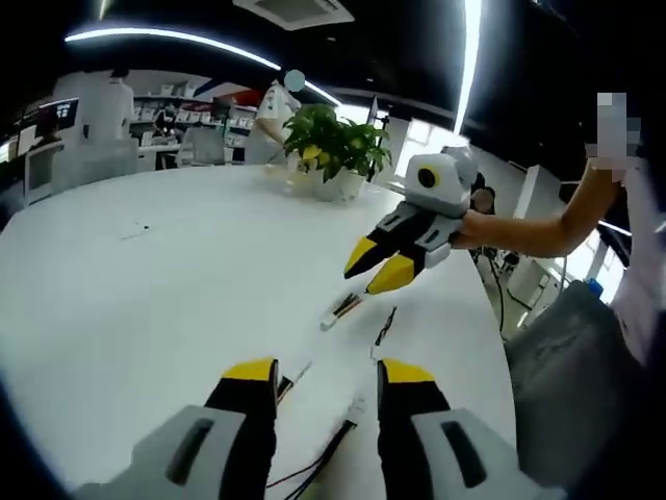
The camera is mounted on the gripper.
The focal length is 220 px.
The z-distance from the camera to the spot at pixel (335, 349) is 19.2 centimeters.
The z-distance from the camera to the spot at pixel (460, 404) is 15.1 centimeters.
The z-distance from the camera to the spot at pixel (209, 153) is 188.3 centimeters.
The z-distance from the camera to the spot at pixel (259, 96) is 460.7 centimeters.
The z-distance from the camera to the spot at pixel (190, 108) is 350.1 centimeters.
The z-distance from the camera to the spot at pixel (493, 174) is 406.0 centimeters.
